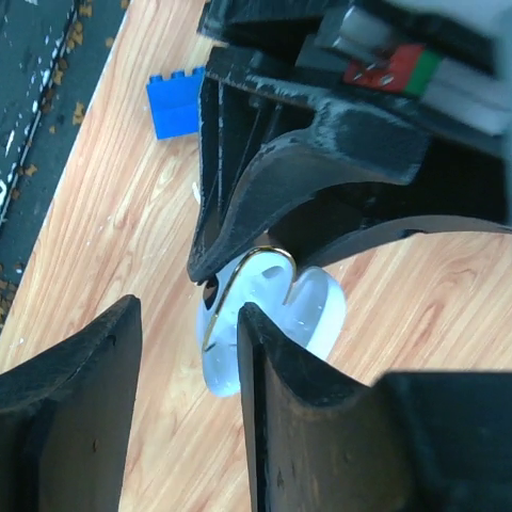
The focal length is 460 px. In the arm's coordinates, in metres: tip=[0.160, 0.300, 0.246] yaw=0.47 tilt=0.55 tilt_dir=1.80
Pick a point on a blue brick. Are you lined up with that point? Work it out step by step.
Blue brick: pixel (172, 93)
Spot straight below the gripper: (161, 177)
Offset right in the image ≈ 0.009 m
Offset up in the image ≈ 0.064 m
Image right, in the arm's axes = (cos(yaw), sin(yaw)) = (cos(0.47), sin(0.47)) = (0.892, 0.453)
Image up, in the arm's axes = (-sin(yaw), cos(yaw)) = (-0.453, 0.892)
Move = offset right × image right + offset up × image up = 0.009 × (0.892, 0.453) + 0.064 × (-0.453, 0.892) = (-0.021, 0.061) m
New position = tip + move = (0.160, 0.300) + (-0.021, 0.061) = (0.139, 0.361) m
Distance to move = √((-0.021)² + 0.061²) = 0.065 m
Lined up (within 0.02 m)? 0.065 ≥ 0.02, so no
